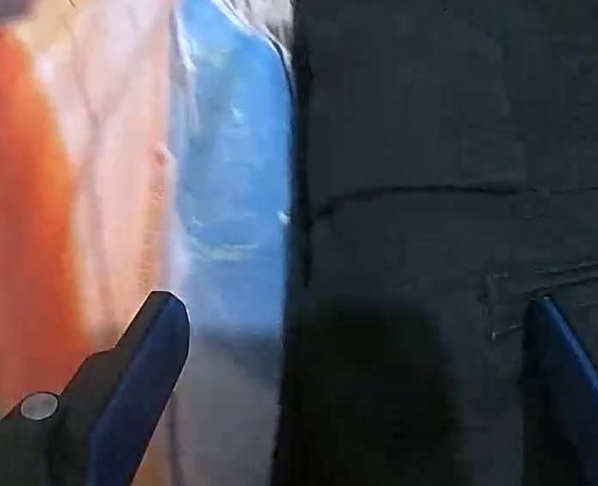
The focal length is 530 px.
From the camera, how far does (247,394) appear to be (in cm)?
14.4

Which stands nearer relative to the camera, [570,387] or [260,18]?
[570,387]

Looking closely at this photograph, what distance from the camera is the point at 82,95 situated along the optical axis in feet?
0.658

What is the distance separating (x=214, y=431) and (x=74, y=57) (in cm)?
16.2

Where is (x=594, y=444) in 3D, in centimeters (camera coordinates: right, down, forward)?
(4.8, 3.6, 7.5)

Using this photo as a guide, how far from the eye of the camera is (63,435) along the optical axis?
0.238ft

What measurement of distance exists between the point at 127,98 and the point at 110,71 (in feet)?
0.058

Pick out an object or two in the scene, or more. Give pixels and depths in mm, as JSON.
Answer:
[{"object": "printed bedspread", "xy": [29, 140], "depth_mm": 201}]

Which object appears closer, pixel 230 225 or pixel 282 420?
pixel 282 420

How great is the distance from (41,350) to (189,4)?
14.7 cm

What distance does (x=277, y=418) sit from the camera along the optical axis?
0.461 ft

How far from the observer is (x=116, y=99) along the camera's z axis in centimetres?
19.5

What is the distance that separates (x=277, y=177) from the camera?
164 millimetres

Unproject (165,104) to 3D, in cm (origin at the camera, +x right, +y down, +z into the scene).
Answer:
(-5.0, -5.0, 18.7)

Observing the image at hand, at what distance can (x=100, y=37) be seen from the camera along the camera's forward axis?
0.204 metres

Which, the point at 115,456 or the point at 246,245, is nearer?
the point at 115,456

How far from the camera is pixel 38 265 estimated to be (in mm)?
188

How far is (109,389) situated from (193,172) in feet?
0.338
